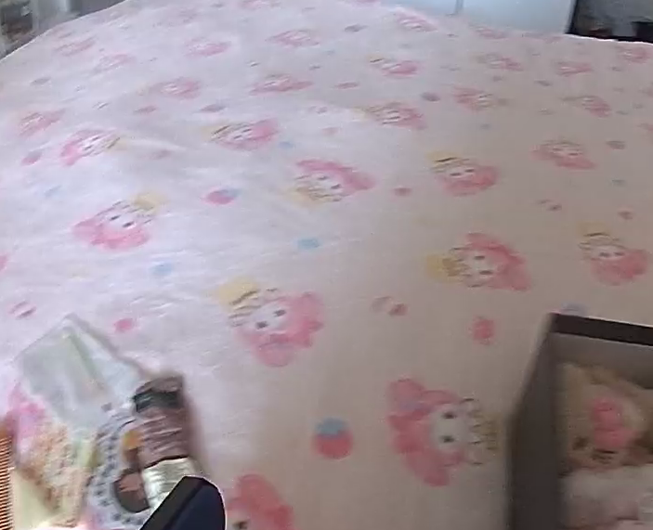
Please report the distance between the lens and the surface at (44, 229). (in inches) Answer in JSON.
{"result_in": 22.5}
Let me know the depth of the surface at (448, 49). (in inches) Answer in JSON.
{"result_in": 39.4}
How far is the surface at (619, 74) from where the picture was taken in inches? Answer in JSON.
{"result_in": 38.5}
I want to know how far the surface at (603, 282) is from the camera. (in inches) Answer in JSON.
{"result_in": 20.5}
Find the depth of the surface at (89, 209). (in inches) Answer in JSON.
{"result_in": 23.4}
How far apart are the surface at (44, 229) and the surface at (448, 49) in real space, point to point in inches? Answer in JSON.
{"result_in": 30.3}
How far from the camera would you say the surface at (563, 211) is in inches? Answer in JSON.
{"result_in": 24.1}
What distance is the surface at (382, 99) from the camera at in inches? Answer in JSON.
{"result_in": 32.3}
